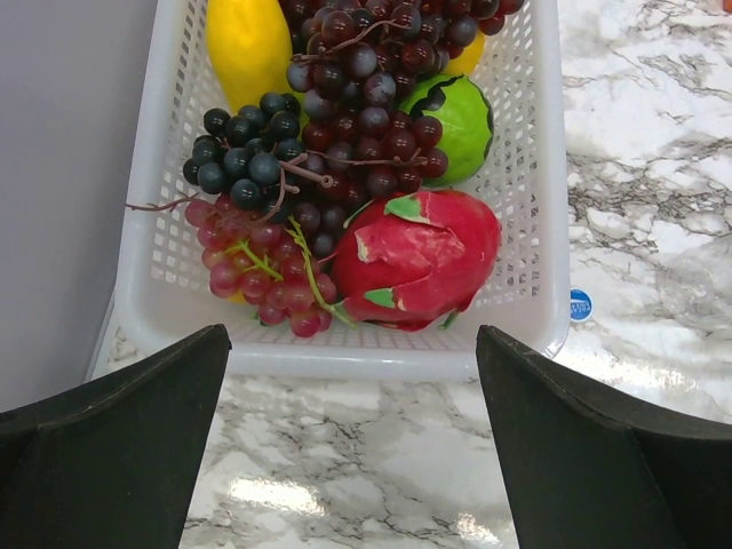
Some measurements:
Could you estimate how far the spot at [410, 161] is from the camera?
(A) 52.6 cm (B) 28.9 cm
(B)
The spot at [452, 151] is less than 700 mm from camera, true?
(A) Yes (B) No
(A)
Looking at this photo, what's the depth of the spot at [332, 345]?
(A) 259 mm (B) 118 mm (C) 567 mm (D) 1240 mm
(A)
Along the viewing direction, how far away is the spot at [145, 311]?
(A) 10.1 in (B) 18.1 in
(A)
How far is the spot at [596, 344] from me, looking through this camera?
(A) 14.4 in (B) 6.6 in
(A)
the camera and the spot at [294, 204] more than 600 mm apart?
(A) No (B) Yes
(A)
